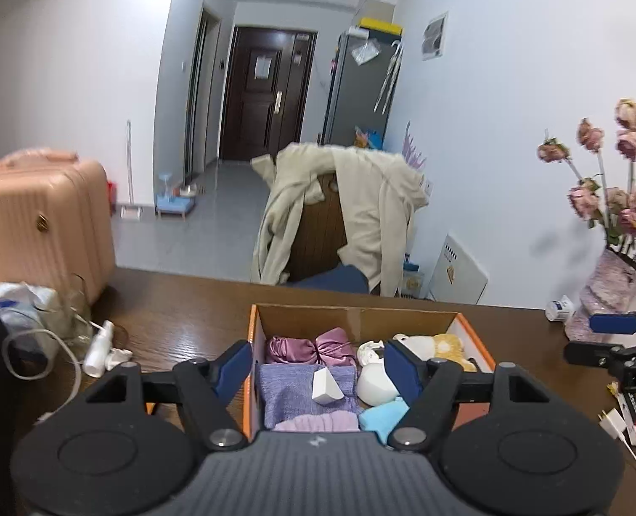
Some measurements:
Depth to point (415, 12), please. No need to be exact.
2.0 m
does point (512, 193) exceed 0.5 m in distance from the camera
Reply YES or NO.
YES
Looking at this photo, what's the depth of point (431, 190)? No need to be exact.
1.7 m
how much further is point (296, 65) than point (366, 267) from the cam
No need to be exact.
2.8 m
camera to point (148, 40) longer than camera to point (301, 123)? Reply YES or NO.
NO
